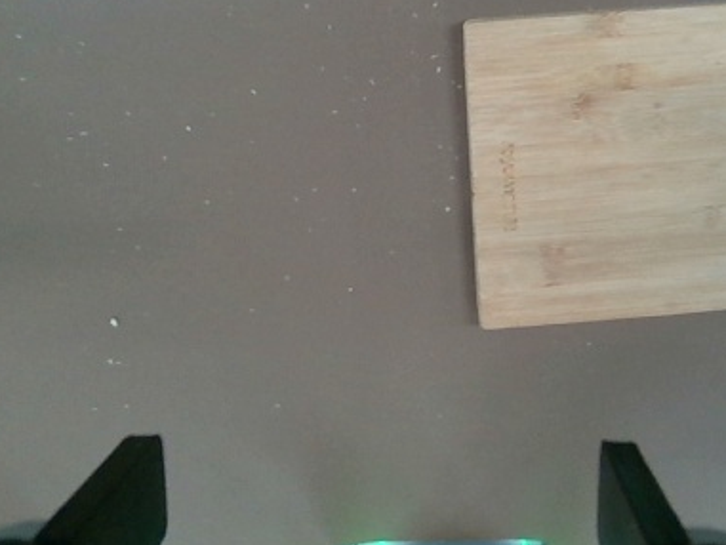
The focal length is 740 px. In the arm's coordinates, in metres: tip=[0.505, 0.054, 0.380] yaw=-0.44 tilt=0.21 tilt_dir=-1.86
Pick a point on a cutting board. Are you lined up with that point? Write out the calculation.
Cutting board: at (629, 130)
Spot straight below the gripper: (397, 100)
Offset right in the image: about 0.164 m
Offset up in the image: about -0.022 m
Image right, in the arm's axes = (cos(yaw), sin(yaw)) = (cos(-0.44), sin(-0.44)) = (0.905, -0.426)
Image up, in the arm's axes = (-sin(yaw), cos(yaw)) = (0.426, 0.905)
Move = offset right * image right + offset up * image up = 0.164 * (0.905, -0.426) + (-0.022) * (0.426, 0.905) = (0.139, -0.090) m
New position = tip + move = (0.505, 0.054) + (0.139, -0.090) = (0.644, -0.036) m
Distance to move = sqrt(0.139^2 + (-0.090)^2) = 0.166 m
Lined up (within 0.02 m)? 0.166 >= 0.02, so no
